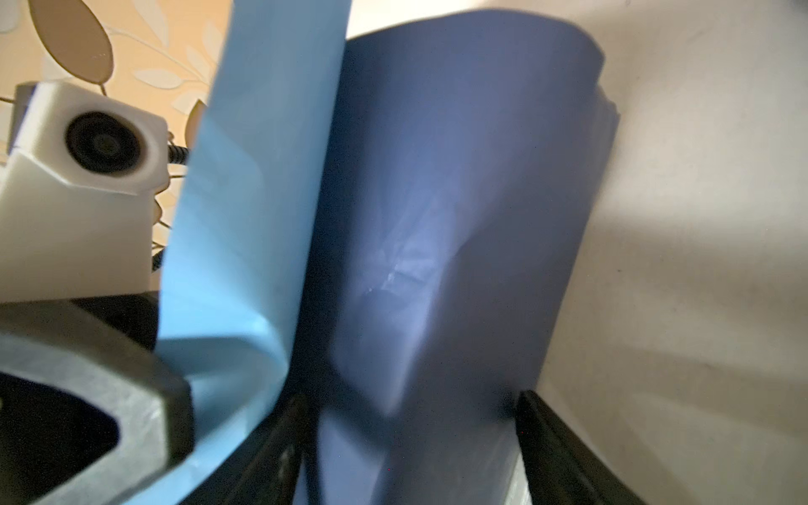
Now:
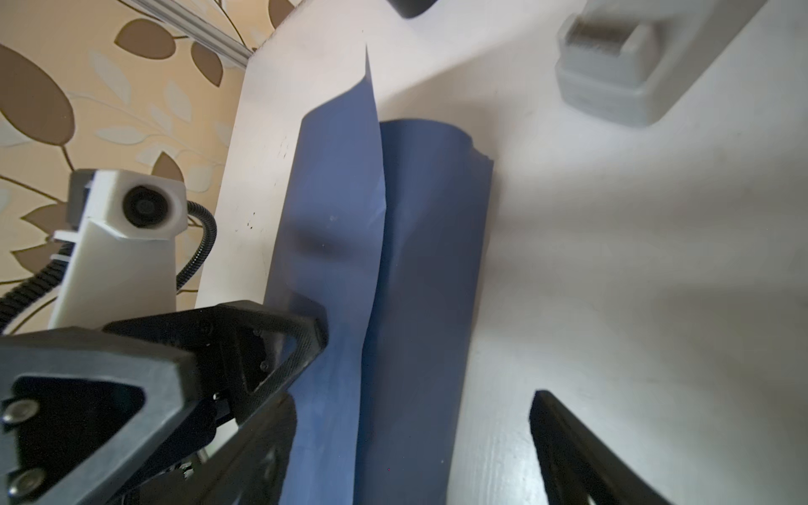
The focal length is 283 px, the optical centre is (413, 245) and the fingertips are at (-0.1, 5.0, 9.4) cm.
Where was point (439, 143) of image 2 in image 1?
[539, 57]
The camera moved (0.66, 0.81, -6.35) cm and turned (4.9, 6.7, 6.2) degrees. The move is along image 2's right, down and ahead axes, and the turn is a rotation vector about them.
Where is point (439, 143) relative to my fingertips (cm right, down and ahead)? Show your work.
In image 1: (539, 57)
Lens distortion: small
Without the rotation = (539, 57) rotated by (-4.9, -6.7, -6.2) degrees = (478, 87)
Parallax in y = 87 - 143 = -56 px
Pixels from centre = 87 - 245 = -158 px
Depth = (focal length * move down - pixels from centre * move ahead) / parallax = (283 * 0.81 - (-158) * (-6.35)) / (-56) = (229.23 - 1003.3) / (-56) = -774.07 / (-56) = 13.8 cm
Right of the camera ~ 1.3 cm
Down from the camera ~ -4.7 cm
Offset = (right, down, depth) - fingertips = (1.3, -4.7, 13.8) - (-0.1, 5.0, 9.4) = (1.4, -9.7, 4.4) cm
Between the fingers? no
